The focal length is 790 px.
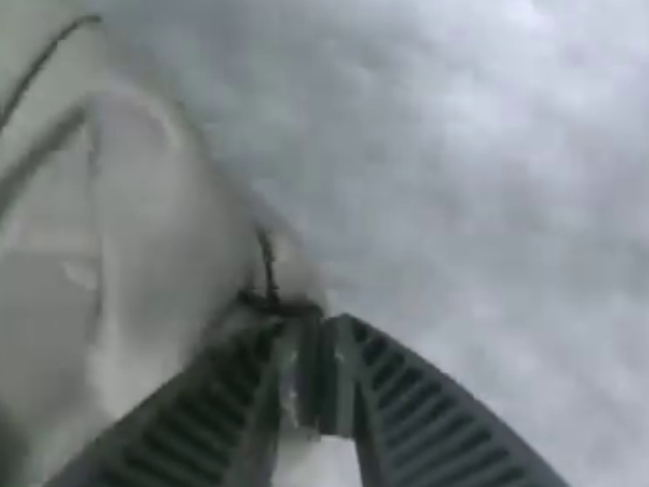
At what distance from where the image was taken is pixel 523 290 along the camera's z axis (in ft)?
0.572

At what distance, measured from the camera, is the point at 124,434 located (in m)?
0.101

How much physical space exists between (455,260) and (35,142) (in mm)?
87

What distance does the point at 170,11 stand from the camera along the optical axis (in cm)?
14.9

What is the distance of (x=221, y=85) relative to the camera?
154 millimetres

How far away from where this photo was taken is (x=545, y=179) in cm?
16.5

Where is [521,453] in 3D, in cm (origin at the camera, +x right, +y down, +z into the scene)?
(2.4, 2.5, 9.7)

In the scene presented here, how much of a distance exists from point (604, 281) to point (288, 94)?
82 millimetres

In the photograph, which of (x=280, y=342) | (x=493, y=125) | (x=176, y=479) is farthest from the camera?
(x=493, y=125)

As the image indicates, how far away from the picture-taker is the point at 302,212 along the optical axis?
6.47 inches

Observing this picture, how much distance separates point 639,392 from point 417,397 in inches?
3.93

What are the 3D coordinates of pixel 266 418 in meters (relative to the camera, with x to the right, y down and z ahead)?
(-0.008, 0.025, 0.115)

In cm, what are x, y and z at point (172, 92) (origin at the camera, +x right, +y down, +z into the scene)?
(-2.9, -2.9, 15.2)

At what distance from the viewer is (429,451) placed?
0.323ft

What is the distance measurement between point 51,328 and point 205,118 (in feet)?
0.163

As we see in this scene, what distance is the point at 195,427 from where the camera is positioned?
0.342ft

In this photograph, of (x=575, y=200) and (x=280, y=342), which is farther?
(x=575, y=200)

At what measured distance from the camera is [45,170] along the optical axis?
0.145 m

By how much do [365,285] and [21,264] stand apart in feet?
0.224

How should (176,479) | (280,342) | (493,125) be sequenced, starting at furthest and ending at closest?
(493,125) → (280,342) → (176,479)

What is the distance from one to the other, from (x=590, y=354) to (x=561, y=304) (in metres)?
0.015

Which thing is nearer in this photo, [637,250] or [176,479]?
[176,479]

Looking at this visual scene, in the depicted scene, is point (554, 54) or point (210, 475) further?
point (554, 54)
